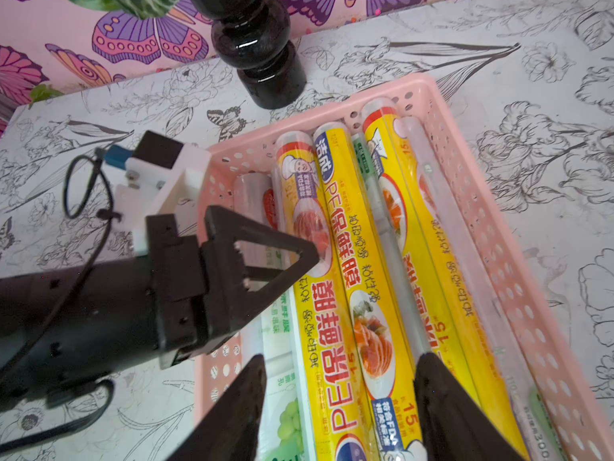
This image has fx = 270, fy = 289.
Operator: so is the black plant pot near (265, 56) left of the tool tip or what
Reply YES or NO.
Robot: YES.
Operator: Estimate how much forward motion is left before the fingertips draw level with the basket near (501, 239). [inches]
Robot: 4.3 in more.
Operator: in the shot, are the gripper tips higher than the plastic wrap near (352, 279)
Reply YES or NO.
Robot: NO.
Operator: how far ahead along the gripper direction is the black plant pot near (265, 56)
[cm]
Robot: Around 31.9 cm forward.
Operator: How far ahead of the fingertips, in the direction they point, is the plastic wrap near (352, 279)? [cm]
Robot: About 10.7 cm, forward only.
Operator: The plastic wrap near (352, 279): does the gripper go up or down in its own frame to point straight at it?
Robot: It's down.
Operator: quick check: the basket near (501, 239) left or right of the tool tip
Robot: Confirmed: right.
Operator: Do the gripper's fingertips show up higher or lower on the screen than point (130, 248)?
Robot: The gripper's fingertips are lower in the picture.
